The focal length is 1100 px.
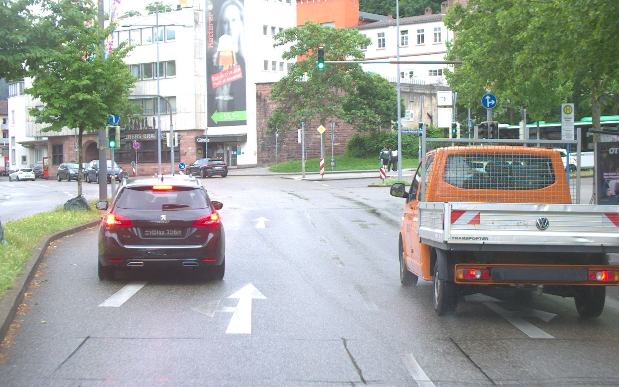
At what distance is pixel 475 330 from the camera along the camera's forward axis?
429 inches

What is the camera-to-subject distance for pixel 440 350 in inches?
400

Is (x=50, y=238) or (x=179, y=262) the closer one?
(x=179, y=262)

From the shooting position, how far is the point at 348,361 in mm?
9229

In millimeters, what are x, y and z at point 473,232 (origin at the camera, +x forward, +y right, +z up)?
(10643, 1597, -412)

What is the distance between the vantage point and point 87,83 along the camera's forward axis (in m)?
33.1

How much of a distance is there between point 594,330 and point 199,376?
472 centimetres

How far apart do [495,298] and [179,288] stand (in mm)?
4780

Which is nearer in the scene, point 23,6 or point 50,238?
point 23,6

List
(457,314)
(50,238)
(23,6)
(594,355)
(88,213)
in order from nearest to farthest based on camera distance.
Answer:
(594,355) → (457,314) → (23,6) → (50,238) → (88,213)

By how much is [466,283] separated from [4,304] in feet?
15.8

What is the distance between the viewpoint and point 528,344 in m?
10.5

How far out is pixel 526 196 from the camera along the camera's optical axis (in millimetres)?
12885

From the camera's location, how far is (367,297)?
14.0 metres

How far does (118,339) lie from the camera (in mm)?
10344

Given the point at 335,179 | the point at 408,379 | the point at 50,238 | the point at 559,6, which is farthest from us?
the point at 335,179

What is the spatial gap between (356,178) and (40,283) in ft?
170

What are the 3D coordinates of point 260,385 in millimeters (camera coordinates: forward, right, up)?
(8209, -350, -1445)

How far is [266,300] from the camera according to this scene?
44.6 feet

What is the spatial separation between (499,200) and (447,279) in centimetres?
111

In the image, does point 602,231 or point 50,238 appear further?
point 50,238

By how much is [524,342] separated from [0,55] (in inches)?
418

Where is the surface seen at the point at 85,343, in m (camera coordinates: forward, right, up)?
(10.08, -2.02, -1.40)
